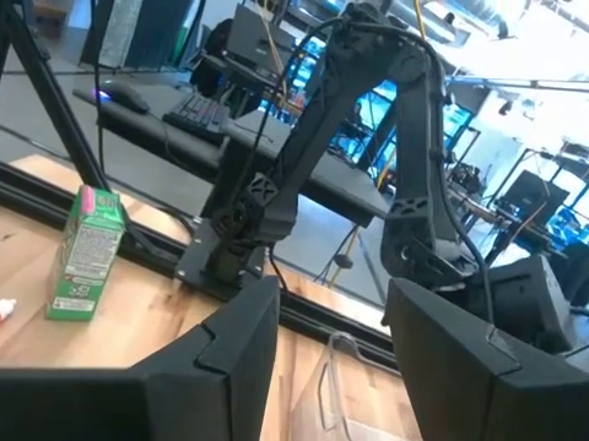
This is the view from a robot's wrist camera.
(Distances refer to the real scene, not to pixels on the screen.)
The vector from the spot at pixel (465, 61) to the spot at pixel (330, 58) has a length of 489 cm.
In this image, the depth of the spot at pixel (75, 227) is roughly 38 cm.
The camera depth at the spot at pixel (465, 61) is 461 cm.
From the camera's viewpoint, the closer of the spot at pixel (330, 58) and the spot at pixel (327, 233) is the spot at pixel (330, 58).
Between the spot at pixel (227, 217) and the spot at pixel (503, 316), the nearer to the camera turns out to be the spot at pixel (503, 316).
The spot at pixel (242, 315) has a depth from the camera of 8 cm.
